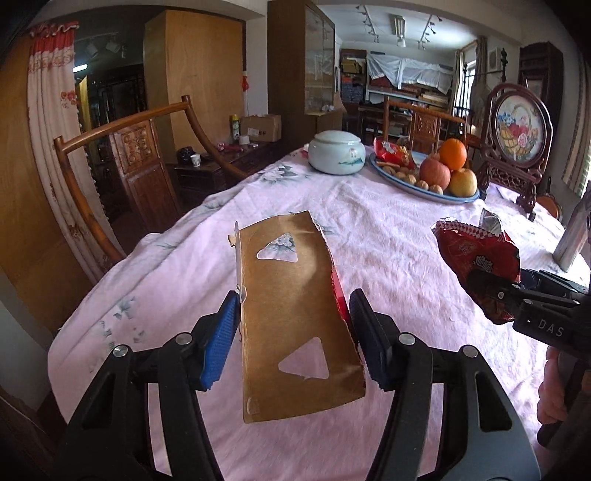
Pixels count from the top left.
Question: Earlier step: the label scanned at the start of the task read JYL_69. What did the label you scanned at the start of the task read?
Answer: JYL_69

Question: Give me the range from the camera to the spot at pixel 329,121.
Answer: 2380 mm.

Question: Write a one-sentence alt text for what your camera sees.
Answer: A black gripper reaches toward an open cardboard box on a cloth-covered table in a cluttered room, while a second gripper at the right holds a red packet.

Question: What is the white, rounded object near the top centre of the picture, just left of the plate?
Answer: A lidded ceramic pot

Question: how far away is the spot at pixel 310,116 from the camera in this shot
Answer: 2088 mm.

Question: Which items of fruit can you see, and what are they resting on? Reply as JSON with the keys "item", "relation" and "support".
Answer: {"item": "fruit", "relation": "on", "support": "blue-rimmed plate"}

